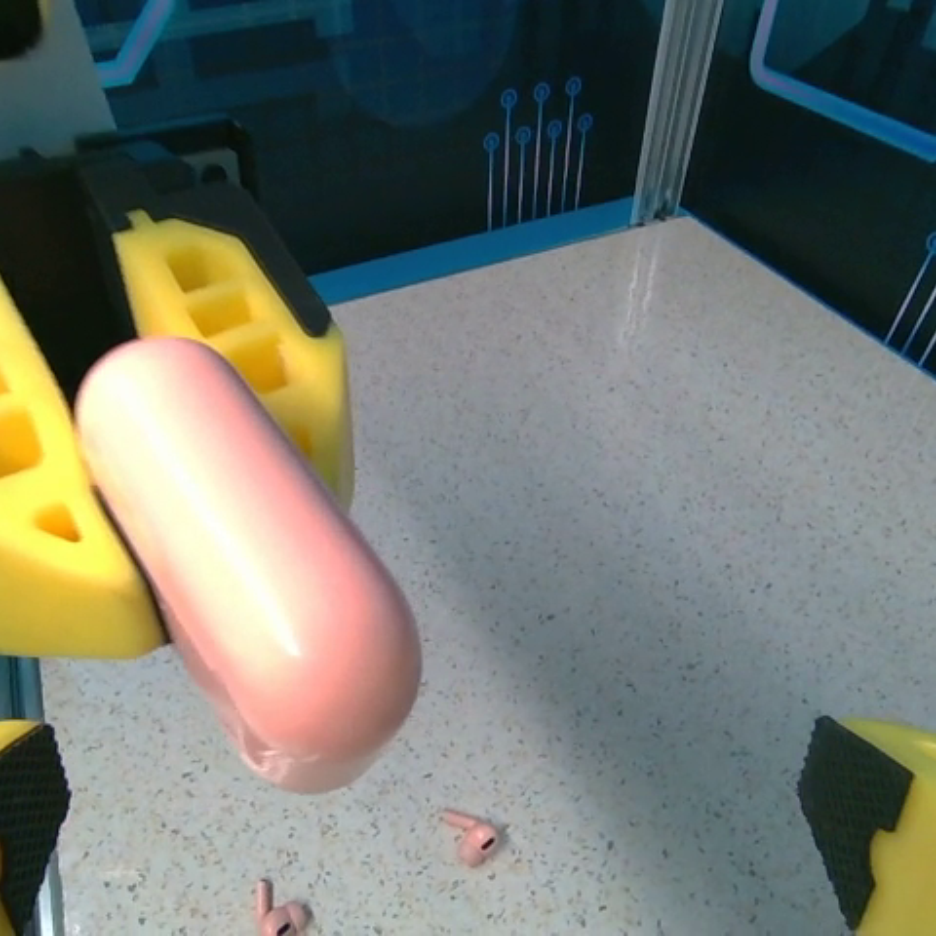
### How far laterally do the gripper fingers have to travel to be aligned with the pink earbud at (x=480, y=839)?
It comes to 27 millimeters to the right.

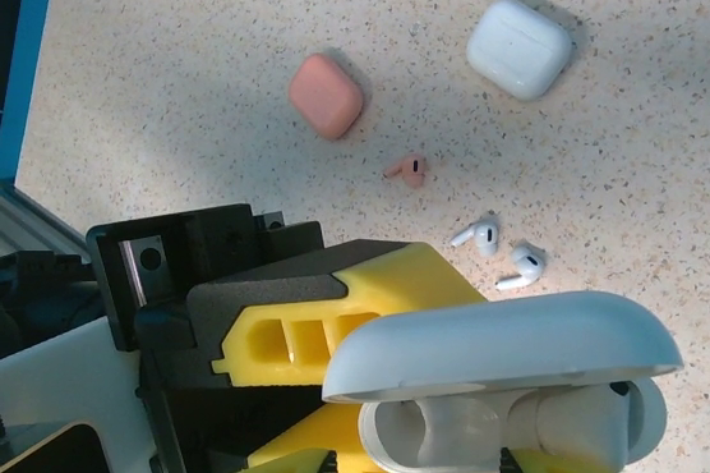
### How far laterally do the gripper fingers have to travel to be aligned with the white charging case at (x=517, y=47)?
It comes to 60 millimeters to the right.

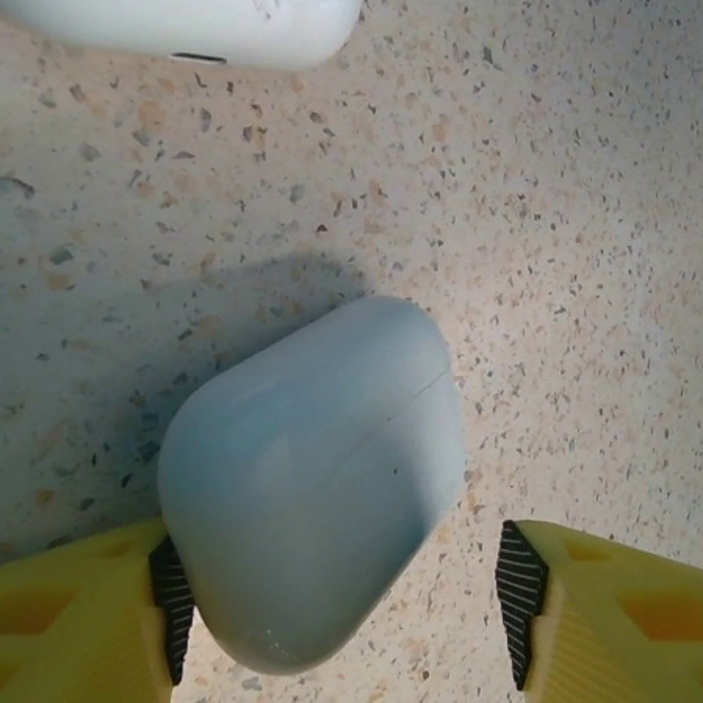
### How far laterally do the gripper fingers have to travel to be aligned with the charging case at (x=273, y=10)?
It comes to 11 millimeters to the left.

